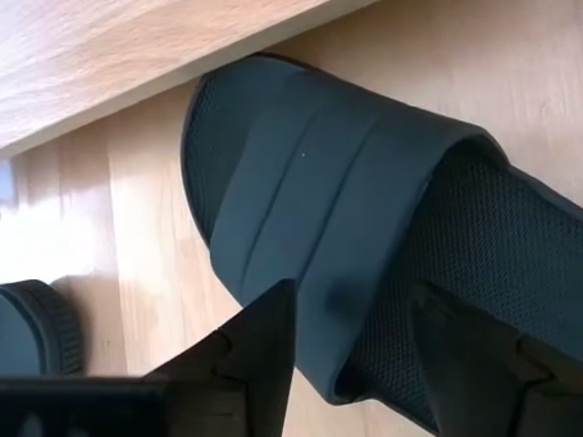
<question>I'm trying to tell which is farther from the camera, the point at (390, 144) or the point at (481, 18).</question>
<answer>The point at (481, 18).</answer>
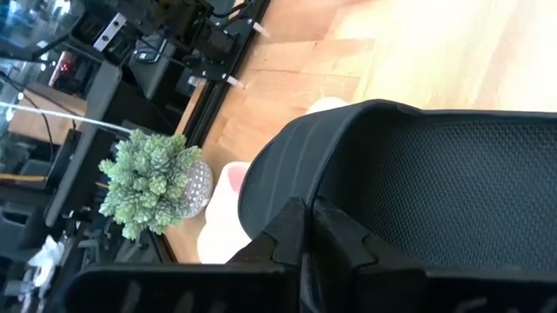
<question>I'm trying to tell which is farther from the camera, the point at (271, 240) or the point at (263, 181).</question>
<answer>The point at (263, 181).</answer>
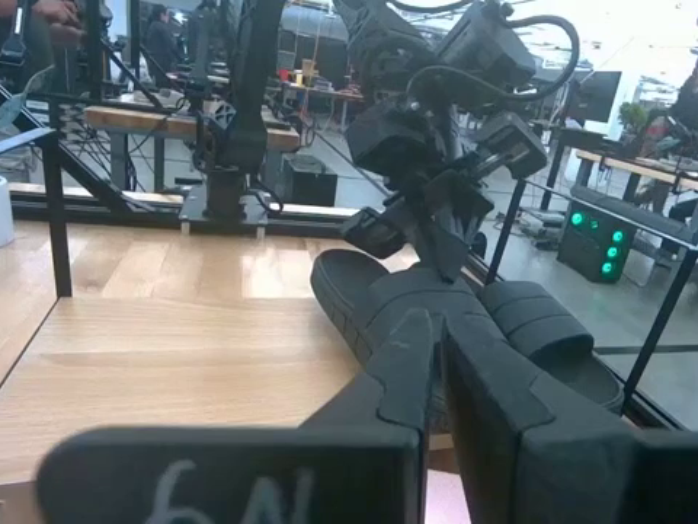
<question>I'm trying to tell which is farther from the camera, the point at (388, 414) or the point at (263, 309).</question>
<answer>The point at (263, 309).</answer>
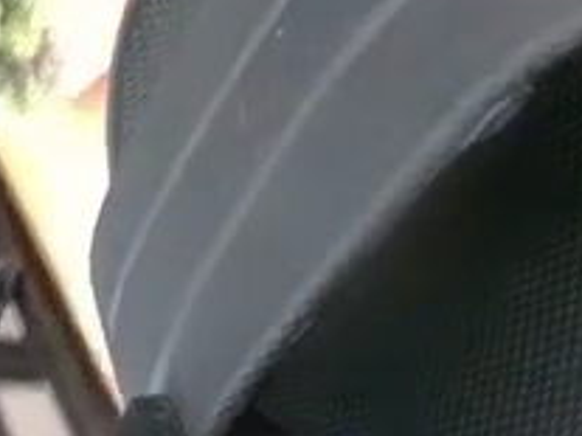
<question>I'm trying to tell which is farther from the camera, the point at (344, 77) or the point at (572, 153).</question>
<answer>The point at (572, 153).</answer>
